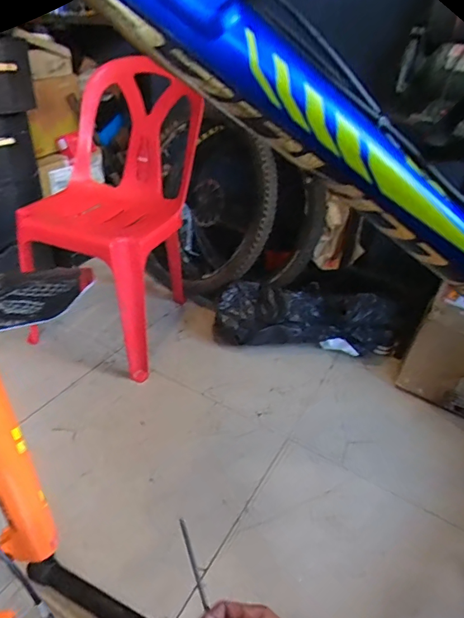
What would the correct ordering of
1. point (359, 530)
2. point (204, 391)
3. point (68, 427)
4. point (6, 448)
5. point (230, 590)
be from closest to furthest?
point (6, 448), point (230, 590), point (359, 530), point (68, 427), point (204, 391)

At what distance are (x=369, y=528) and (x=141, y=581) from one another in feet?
1.649

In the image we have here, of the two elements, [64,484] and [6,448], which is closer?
[6,448]

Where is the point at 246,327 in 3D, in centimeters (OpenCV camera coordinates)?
(4.8, 5.9, 141.2)

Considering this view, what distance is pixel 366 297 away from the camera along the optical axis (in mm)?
1309

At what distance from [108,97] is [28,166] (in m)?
0.507

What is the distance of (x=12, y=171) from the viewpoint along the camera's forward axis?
136.1 centimetres

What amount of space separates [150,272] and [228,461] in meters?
0.896

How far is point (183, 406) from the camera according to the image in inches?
48.29

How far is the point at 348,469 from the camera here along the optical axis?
110.2cm

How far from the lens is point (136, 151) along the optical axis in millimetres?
1344

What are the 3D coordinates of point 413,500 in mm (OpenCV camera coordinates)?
(436, 460, 1044)

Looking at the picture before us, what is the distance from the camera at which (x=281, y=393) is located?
1304 mm

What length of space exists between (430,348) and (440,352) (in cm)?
2.8

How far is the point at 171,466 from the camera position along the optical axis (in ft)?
3.470

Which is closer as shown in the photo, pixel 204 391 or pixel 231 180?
pixel 204 391

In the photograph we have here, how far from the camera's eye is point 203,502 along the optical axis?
989mm

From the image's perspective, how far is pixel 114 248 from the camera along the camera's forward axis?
1.106 m

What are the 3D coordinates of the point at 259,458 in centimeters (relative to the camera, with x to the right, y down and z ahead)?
(6.9, 37.3, 108.7)

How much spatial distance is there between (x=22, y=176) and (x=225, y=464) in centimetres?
109.2

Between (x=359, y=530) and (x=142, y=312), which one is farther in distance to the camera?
(x=142, y=312)

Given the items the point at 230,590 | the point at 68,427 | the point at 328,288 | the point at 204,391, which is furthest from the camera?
the point at 328,288

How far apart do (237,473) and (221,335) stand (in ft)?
1.597
